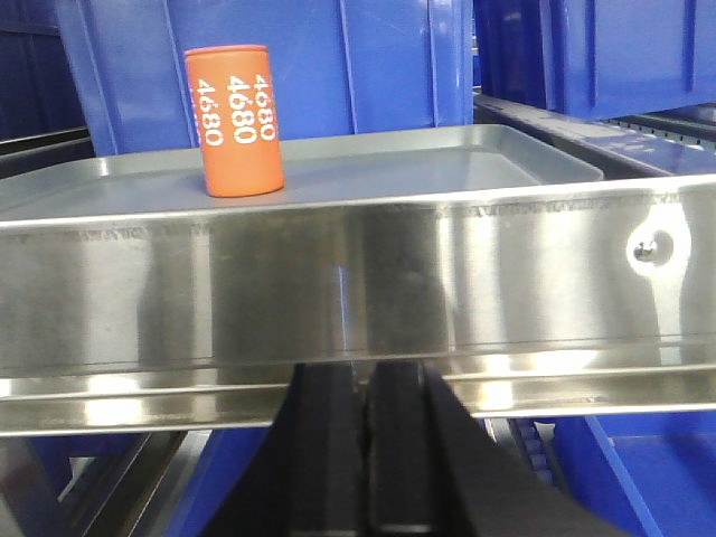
Measured across, the orange capacitor comes to 46 mm.
The span of the orange capacitor along its longest direction is 83 mm.
Seen from the camera, the orange capacitor lies at a depth of 311 mm.
